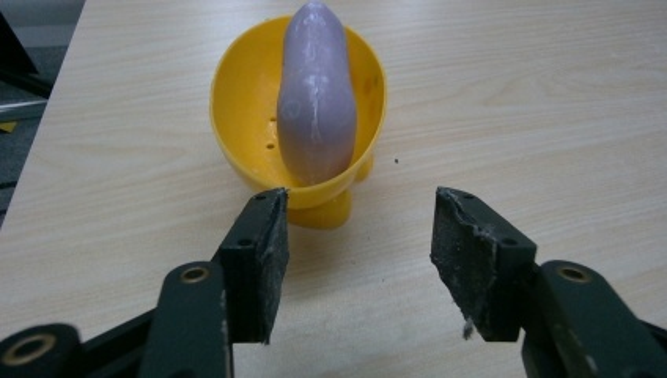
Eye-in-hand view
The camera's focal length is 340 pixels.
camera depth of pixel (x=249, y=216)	0.083 metres
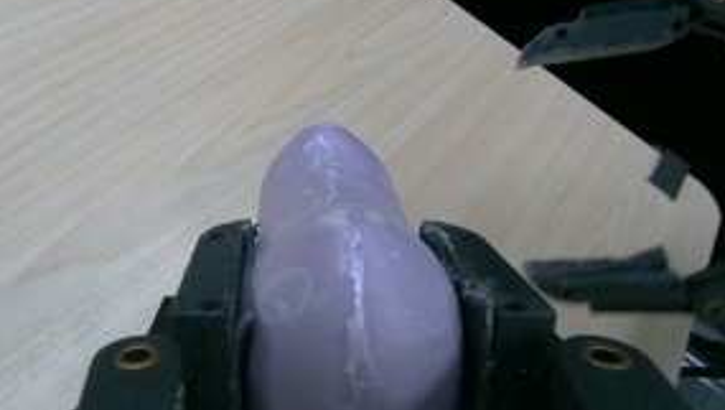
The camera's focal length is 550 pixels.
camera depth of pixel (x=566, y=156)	0.388 metres
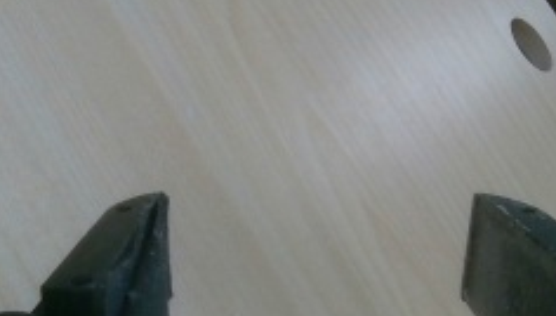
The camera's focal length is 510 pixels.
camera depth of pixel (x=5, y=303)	0.144 metres
